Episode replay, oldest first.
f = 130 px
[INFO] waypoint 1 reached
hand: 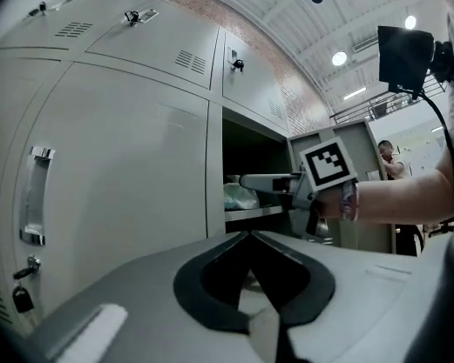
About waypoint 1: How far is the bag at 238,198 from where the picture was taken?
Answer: 12.5 inches
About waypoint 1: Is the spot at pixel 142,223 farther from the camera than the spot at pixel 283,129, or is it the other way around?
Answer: the spot at pixel 283,129
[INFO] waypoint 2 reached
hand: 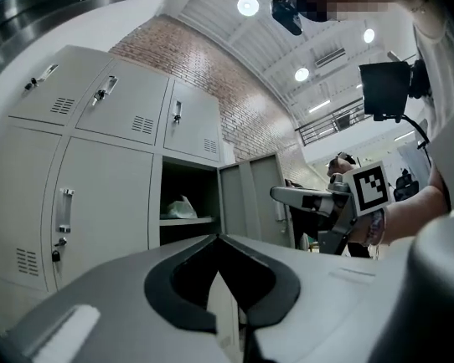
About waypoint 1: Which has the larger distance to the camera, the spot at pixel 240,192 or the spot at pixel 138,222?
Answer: the spot at pixel 240,192
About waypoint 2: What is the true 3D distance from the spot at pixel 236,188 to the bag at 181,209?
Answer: 9.1 inches
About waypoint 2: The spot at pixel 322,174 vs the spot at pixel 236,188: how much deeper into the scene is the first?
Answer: 158.7 inches
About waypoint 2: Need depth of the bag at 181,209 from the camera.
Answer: 18.1 inches
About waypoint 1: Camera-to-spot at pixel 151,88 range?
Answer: 6.7 inches
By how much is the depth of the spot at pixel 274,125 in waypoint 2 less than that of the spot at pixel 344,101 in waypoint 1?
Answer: 20.2 inches
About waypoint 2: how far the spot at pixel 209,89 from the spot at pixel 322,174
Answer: 207.5 inches
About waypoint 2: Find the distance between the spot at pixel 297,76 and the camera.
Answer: 127.0 inches
